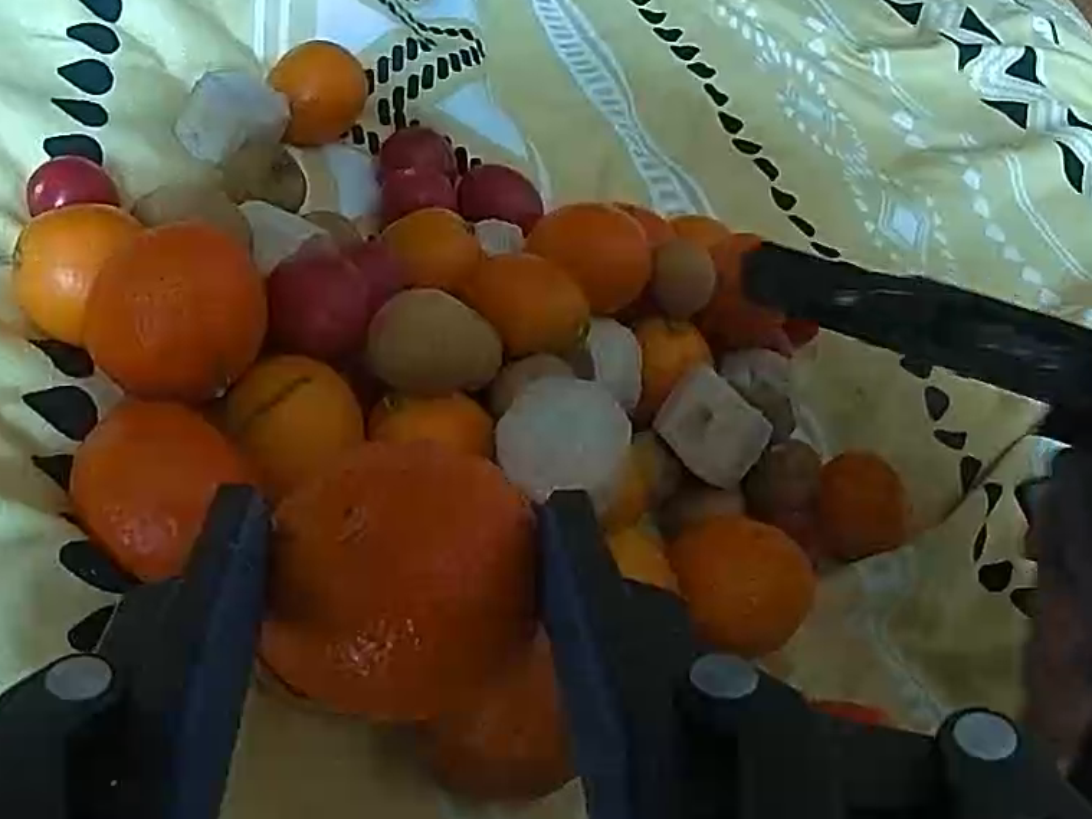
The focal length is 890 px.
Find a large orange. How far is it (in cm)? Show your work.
Location: (180, 313)
Endpoints: (114, 378), (243, 249)
Apparent size = √((243 − 114)² + (378 − 249)²) = 182 px
Physical size ≈ 4.0 cm
Distance = focal length × physical size ÷ apparent size = 890 × 4.0 ÷ 182 = 19.6 cm
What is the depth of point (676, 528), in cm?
22.8
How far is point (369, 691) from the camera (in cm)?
10.5
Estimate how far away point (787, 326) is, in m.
0.300
